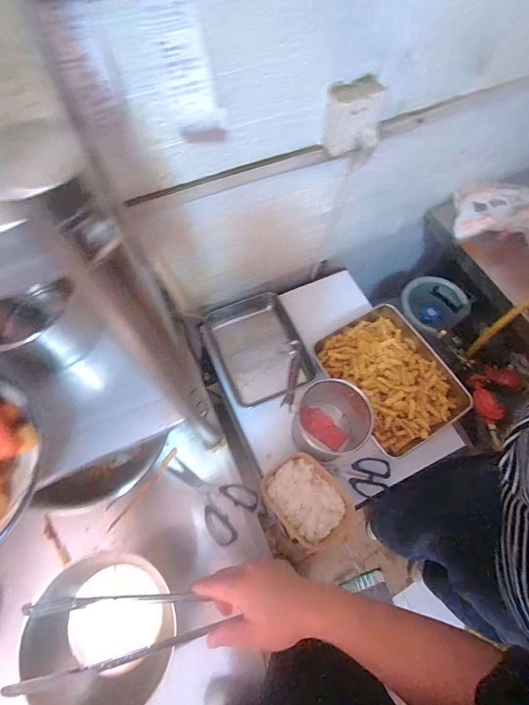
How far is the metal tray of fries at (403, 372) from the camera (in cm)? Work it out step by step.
Edges: (353, 320), (435, 434)
Actual size ≈ 31.7 cm
Size in the image = √((435 − 353)² + (434 − 320)²) = 140 px
Focal length ≈ 350 px
Depth = focal length × actual size ÷ size in the image = 350 × 31.7 ÷ 140 = 79.2 cm
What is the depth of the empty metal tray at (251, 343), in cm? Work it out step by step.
Edges: (231, 302), (282, 396)
Actual size ≈ 25.4 cm
Size in the image = √((282 − 231)² + (396 − 302)²) = 107 px
Depth = focal length × actual size ÷ size in the image = 350 × 25.4 ÷ 107 = 83.1 cm
